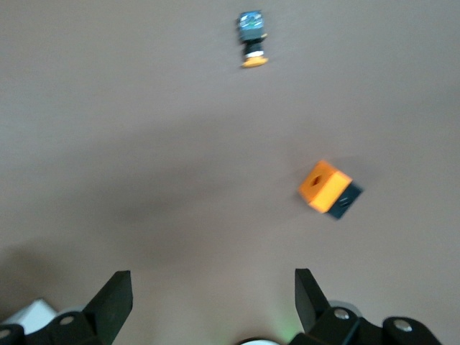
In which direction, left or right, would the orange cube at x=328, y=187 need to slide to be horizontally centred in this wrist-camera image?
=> left
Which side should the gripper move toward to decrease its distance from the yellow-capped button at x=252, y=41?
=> right
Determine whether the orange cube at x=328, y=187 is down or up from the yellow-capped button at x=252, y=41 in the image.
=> down
